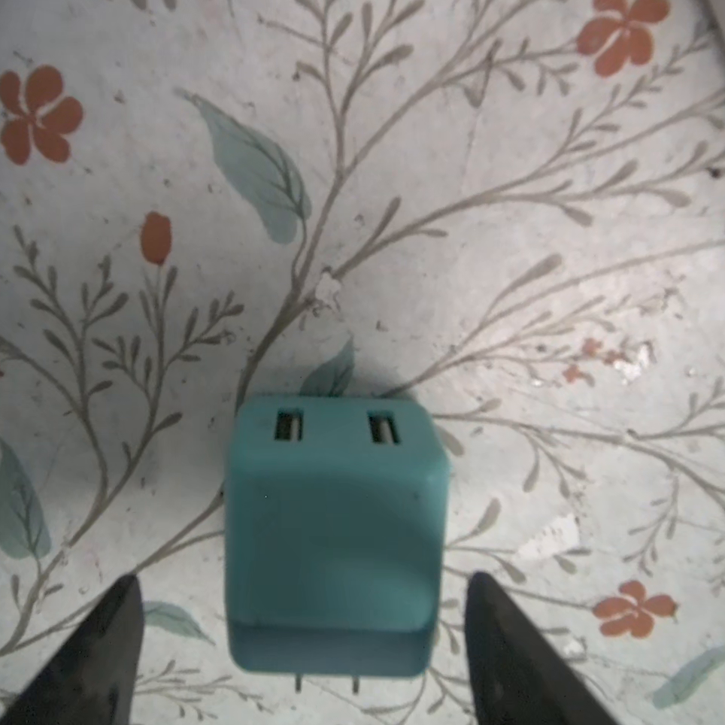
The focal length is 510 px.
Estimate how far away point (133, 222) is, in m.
0.099
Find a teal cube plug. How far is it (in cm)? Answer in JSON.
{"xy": [334, 527], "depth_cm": 8.5}
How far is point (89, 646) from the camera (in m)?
0.075
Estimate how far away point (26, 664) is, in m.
0.136
